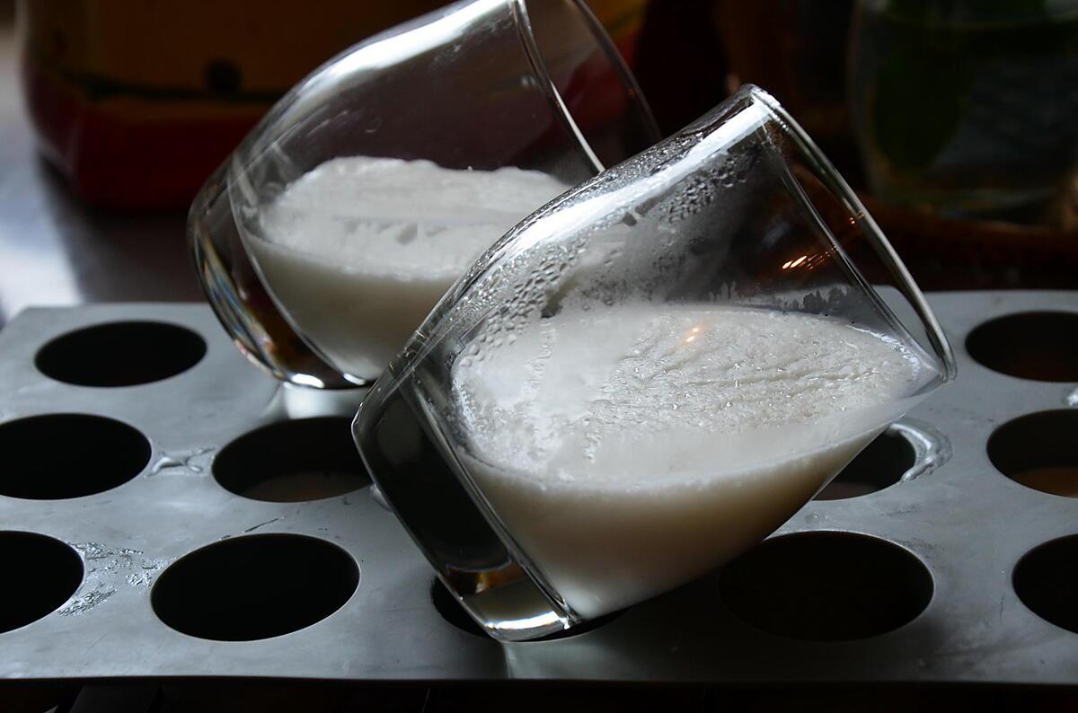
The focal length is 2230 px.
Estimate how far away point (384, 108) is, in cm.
45.4
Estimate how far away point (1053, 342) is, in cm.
50.2
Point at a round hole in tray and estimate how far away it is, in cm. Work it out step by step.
Pixel: (826, 586)
Opposite edges: (719, 586), (931, 586)
Size in pixels = 931 - 719 = 212 px
Physical size ≈ 4.0 cm
Distance = focal length × physical size / size in pixels = 2230 × 4.0 / 212 = 42.1 cm
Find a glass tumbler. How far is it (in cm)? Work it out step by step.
Pixel: (650, 374)
Opposite edges: (417, 543), (866, 215)
Size in pixels = √((866 - 417)² + (543 - 215)²) = 556 px
Physical size ≈ 9.3 cm
Distance = focal length × physical size / size in pixels = 2230 × 9.3 / 556 = 37.3 cm
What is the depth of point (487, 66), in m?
0.445
